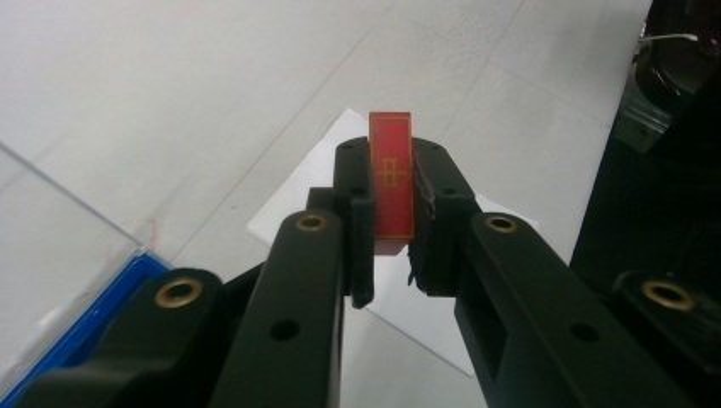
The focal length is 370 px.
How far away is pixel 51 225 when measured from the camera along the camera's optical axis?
0.199 m

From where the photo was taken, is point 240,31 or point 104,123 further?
point 240,31

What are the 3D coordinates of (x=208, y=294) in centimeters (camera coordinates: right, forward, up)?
(-2.6, 6.2, -1.5)

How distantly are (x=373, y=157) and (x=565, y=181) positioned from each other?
0.671ft

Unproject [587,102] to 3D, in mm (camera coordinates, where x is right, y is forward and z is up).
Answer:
(179, 289, 80)

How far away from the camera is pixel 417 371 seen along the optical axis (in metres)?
0.192

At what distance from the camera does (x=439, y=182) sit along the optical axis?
8.9cm

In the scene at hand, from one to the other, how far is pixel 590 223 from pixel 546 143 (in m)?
0.064

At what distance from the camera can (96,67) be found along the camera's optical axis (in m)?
0.244

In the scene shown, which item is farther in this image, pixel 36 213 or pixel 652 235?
pixel 652 235

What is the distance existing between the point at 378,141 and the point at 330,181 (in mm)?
126

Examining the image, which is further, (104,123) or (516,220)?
(104,123)

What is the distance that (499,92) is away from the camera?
11.04 inches

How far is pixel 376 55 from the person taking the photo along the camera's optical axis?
280 mm

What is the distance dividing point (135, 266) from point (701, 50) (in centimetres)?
100.3

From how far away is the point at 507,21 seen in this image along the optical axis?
31.6cm

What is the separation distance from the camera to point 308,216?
8.2 centimetres

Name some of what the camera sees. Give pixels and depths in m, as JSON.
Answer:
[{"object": "thin red card", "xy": [391, 184], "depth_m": 0.104}]
